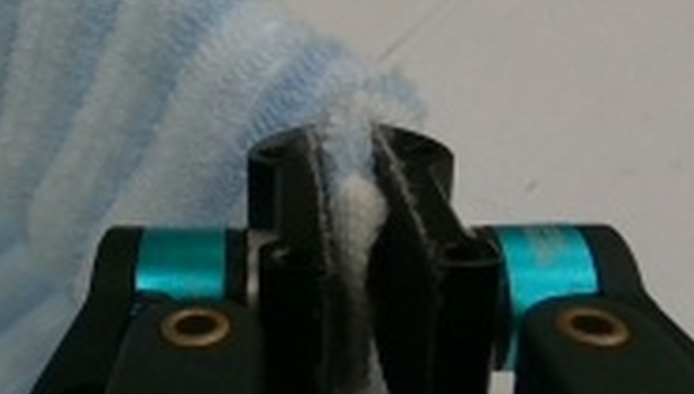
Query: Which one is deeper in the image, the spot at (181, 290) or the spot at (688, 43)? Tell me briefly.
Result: the spot at (688, 43)
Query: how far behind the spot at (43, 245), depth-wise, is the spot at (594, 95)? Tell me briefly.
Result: Something like 6.9 cm.
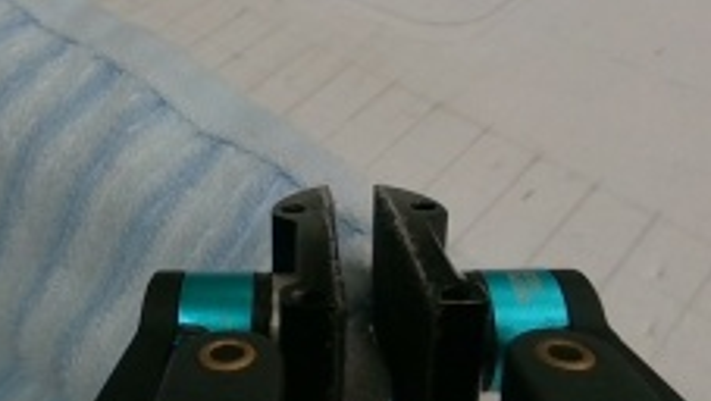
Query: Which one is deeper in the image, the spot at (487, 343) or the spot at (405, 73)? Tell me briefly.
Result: the spot at (405, 73)
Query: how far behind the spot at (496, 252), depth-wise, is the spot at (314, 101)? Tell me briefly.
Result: Something like 4.3 cm.
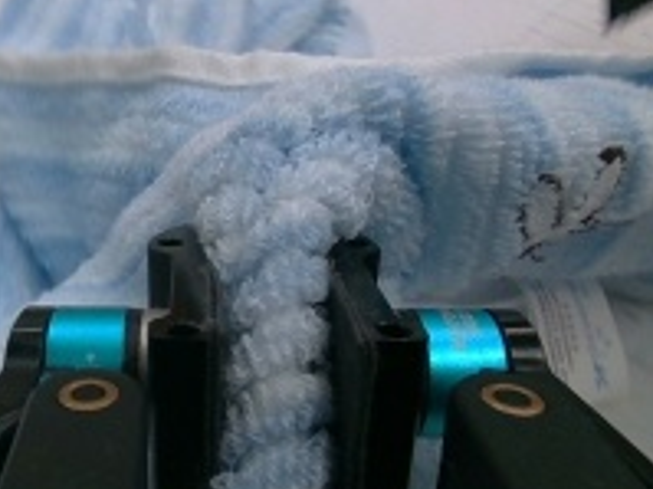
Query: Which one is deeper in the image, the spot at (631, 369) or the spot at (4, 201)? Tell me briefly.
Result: the spot at (631, 369)
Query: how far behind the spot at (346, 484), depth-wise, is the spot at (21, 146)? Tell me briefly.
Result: Something like 8.2 cm.
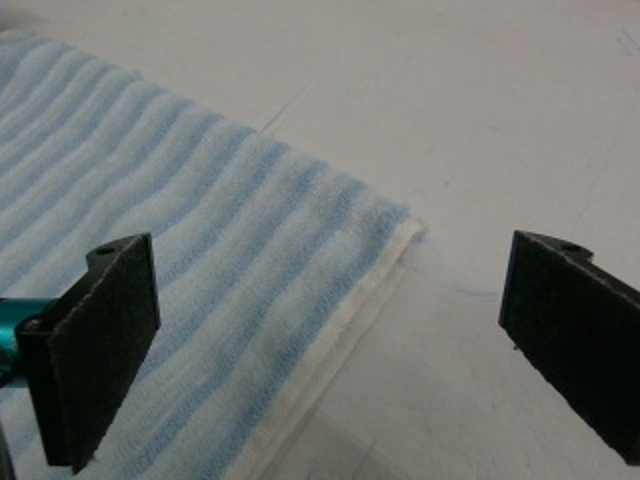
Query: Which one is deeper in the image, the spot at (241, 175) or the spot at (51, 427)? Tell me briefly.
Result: the spot at (241, 175)
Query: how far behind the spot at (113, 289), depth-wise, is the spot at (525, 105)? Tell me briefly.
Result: Something like 12.1 cm.
